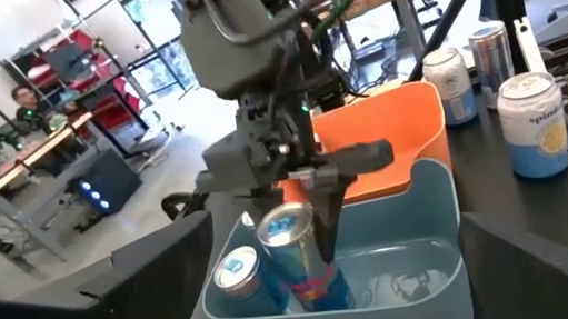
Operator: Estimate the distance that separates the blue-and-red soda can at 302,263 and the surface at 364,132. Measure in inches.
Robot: 13.9 inches
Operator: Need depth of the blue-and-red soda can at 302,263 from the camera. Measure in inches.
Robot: 12.3 inches
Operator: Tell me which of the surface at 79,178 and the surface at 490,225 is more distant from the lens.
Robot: the surface at 79,178
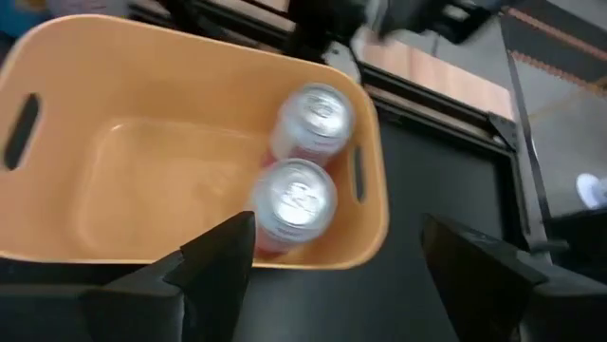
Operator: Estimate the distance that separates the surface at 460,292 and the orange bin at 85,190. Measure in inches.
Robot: 12.9 inches
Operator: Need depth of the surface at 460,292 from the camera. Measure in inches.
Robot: 3.3 inches
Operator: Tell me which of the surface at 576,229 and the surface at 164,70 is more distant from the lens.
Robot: the surface at 576,229
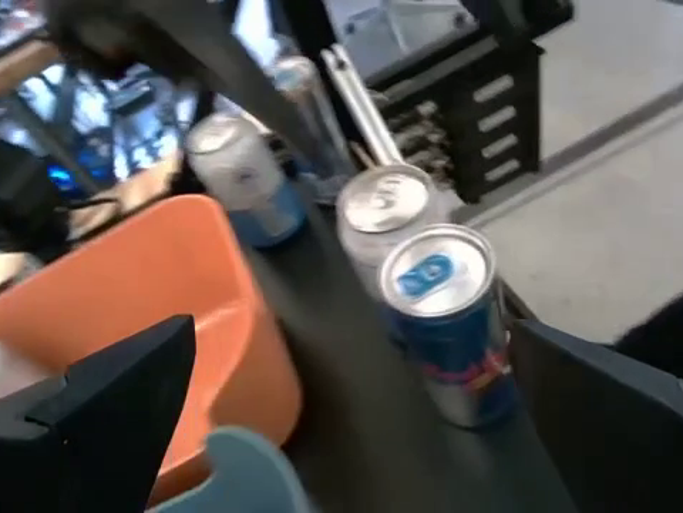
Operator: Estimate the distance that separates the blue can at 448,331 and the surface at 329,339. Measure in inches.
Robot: 7.0 inches
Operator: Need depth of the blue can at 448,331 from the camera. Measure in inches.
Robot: 7.8 inches
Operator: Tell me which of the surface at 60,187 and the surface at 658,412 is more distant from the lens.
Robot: the surface at 60,187
